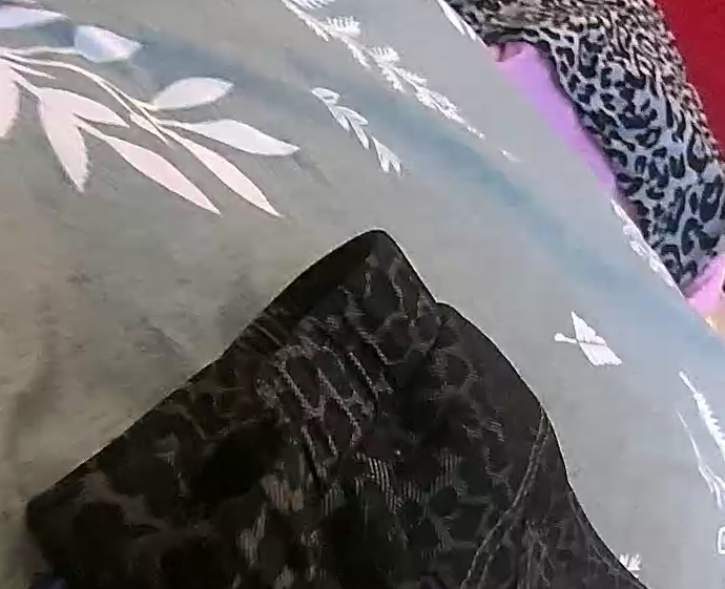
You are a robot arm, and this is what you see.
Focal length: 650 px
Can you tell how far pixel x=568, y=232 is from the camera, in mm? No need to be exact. 504 millimeters
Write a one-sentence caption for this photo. A dark patterned piece of fabric lies on a grey sheet printed with white leaves.
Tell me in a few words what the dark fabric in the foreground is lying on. A grey leaf-print sheet
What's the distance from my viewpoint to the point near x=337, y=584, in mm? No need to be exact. 115 millimeters
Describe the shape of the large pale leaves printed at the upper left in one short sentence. They are long ovals that taper to points.
